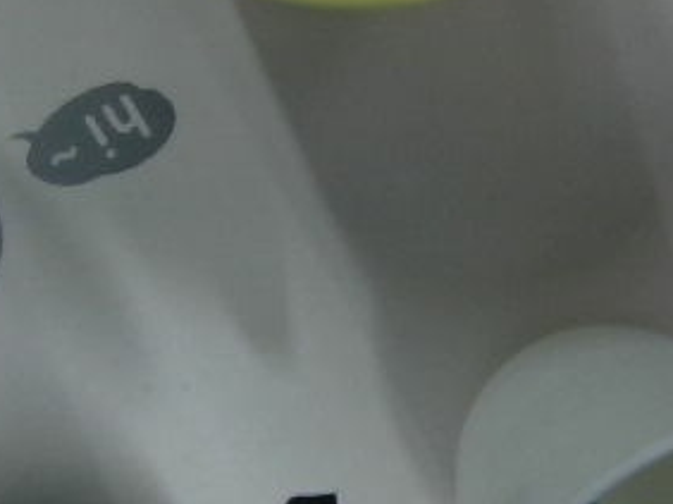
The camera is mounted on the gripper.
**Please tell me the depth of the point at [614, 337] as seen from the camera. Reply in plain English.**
Around 0.209 m.

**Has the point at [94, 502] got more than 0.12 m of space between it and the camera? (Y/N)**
Y

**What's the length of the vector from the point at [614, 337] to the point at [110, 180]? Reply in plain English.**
About 0.099 m apart.

